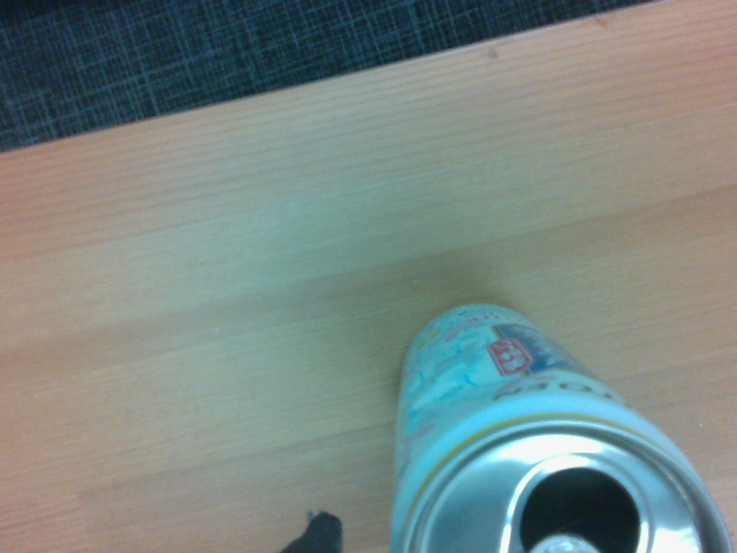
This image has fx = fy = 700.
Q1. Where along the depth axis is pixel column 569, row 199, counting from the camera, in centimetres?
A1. ~23.6 cm

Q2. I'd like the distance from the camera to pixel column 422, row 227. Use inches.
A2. ~9.3 in

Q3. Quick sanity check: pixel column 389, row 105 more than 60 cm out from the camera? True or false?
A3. false

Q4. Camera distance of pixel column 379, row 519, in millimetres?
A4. ~246 mm

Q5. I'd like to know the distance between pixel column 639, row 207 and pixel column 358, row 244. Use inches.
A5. ~3.7 in

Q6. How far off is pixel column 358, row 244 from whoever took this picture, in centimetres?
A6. ~23.8 cm

